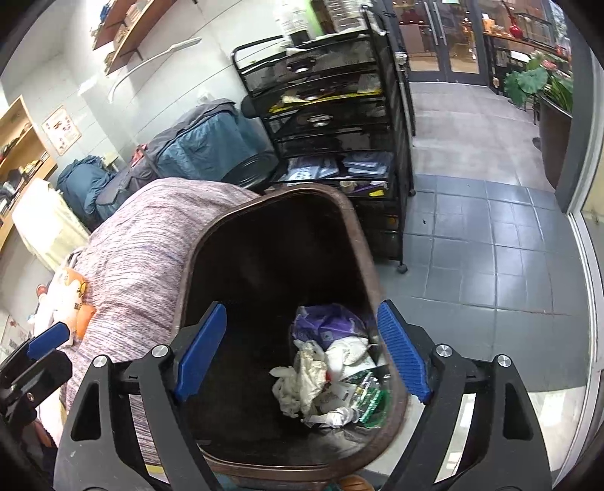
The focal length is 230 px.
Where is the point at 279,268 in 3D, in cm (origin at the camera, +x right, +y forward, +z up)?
(-3.9, 37.7, -4.0)

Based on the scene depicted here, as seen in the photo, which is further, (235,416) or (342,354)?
(342,354)

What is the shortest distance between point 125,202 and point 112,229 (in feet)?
0.309

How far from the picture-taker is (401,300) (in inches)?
31.32

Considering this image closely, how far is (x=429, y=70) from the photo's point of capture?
249.6 centimetres

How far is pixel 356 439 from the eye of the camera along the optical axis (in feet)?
0.853

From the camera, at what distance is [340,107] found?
47.5cm

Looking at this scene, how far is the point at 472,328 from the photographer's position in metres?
0.617

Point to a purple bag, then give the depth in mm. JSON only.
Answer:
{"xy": [328, 321], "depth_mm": 426}

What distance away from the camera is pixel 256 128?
3.743 ft

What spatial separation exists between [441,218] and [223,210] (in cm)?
97.8

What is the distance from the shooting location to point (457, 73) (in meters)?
2.258

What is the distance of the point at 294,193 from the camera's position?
283 mm

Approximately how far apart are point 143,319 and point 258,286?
0.207m

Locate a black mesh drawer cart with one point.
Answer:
(339, 113)

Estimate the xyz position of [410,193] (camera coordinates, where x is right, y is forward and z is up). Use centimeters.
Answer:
(55.6, 109.6, 26.0)

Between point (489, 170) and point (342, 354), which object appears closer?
point (342, 354)

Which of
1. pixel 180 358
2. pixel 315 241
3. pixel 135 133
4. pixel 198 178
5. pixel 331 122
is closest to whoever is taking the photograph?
pixel 180 358

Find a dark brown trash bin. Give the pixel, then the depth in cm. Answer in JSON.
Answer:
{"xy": [362, 242], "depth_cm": 20.3}

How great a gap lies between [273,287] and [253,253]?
3.58 inches
